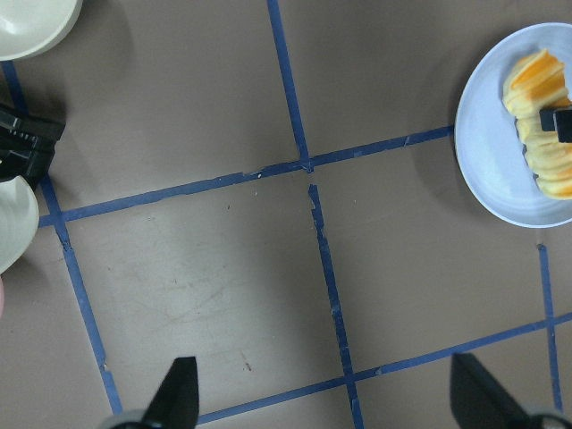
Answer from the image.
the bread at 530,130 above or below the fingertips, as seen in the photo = Above.
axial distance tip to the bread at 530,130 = 26.6 cm.
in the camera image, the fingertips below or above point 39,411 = Above.
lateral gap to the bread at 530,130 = Right by 22.6 cm.
